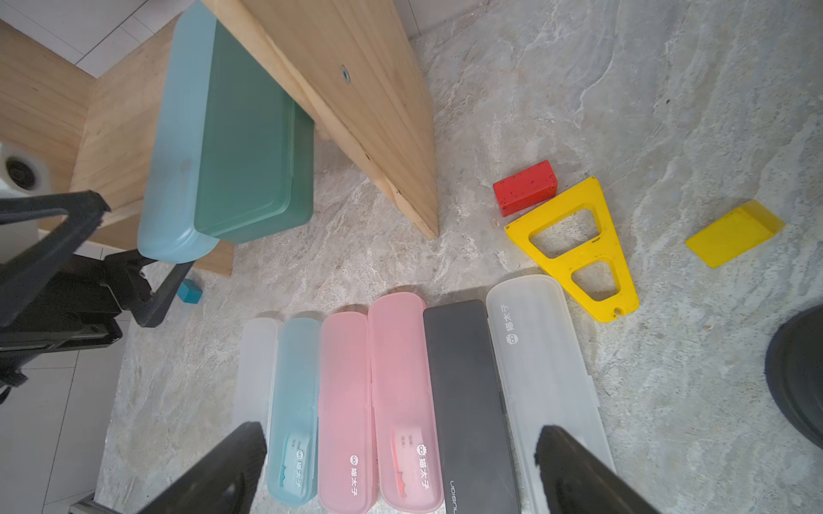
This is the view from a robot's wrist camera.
If the small yellow block seen at [738, 238] is to end up where the red block seen at [530, 186] is now, must it go left or right in the camera view?
left
Relative to the gripper in the camera image, which side does the small yellow block seen at [738, 238] occupy, left or right?
right
If the gripper slid straight sideways into the yellow triangular block seen at [584, 197], which side of the yellow triangular block seen at [584, 197], as the camera sees it, would take the hit, left or right?
left
Sweeping right in the camera image, does the gripper travel away from or toward the red block seen at [530, 186]?
toward
If this photo were rotated 90 degrees clockwise, would the yellow triangular block seen at [584, 197] end up nearer the bottom or top?
bottom
